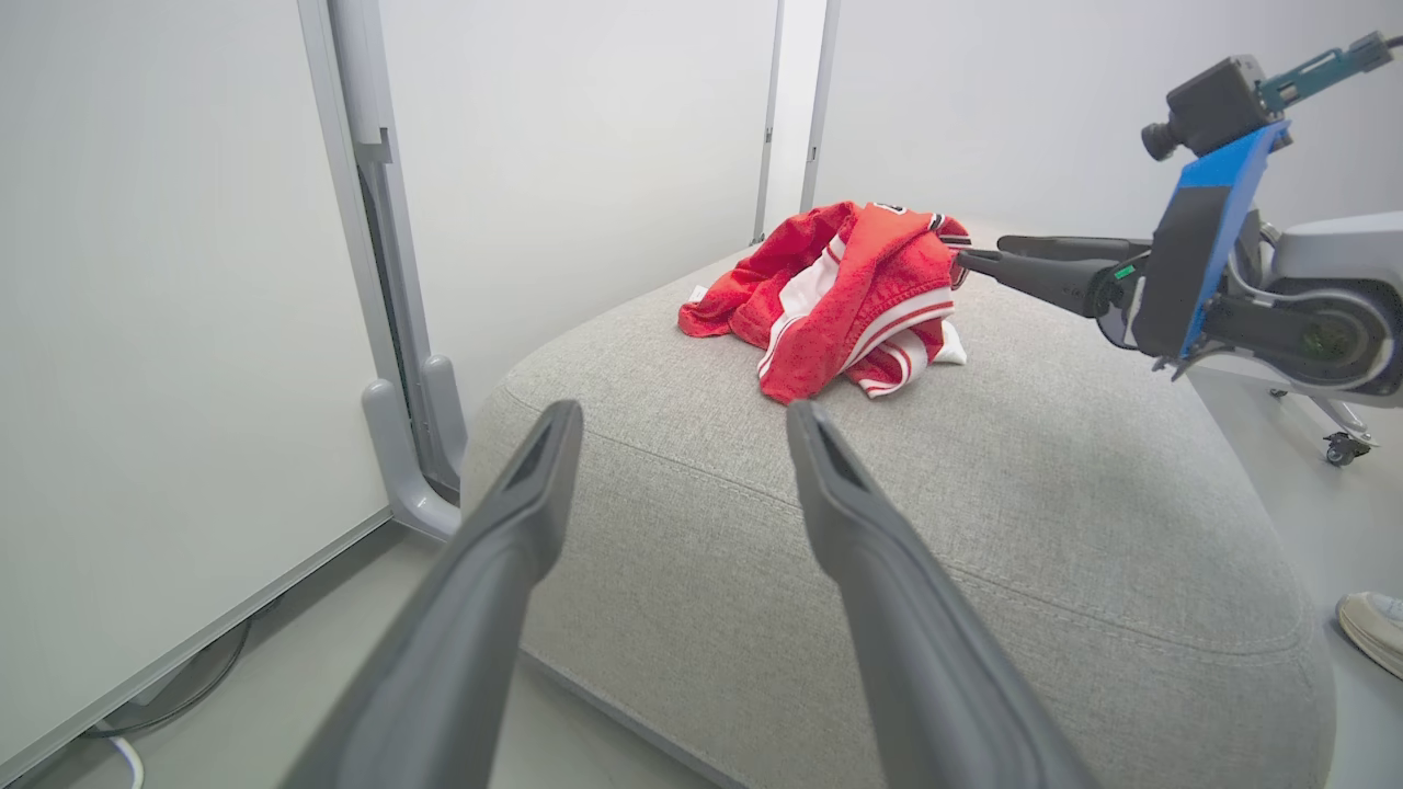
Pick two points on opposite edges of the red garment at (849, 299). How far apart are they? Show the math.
Actual span: about 20.8 cm
Opposite edges: (680, 310), (950, 294)
Span in the image = sqrt((950 - 680)^2 + (310 - 294)^2) = 270 px
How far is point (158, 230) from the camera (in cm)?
39.9
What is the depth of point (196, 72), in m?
0.40
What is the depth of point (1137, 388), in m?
0.39
